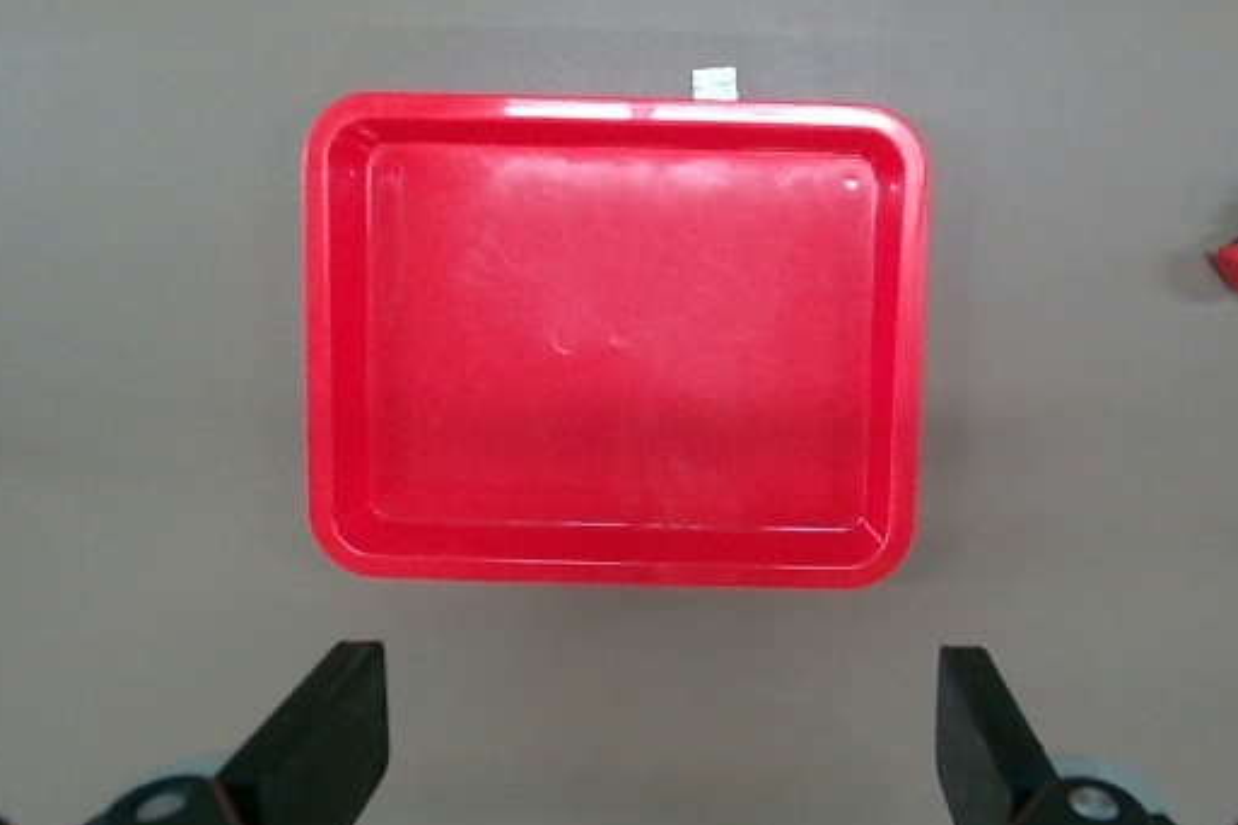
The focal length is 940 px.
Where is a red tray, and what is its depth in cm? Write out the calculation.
Position in the image: (616, 331)
Edges: (307, 332), (920, 348)
Size in pixels = sqrt((920 - 307)^2 + (348 - 332)^2) = 613 px
Actual size: about 32.8 cm
Depth = focal length * actual size / size in pixels = 940 * 32.8 / 613 = 50.3 cm
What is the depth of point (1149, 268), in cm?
53.0
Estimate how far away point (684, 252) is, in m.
0.525
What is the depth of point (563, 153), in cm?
51.9
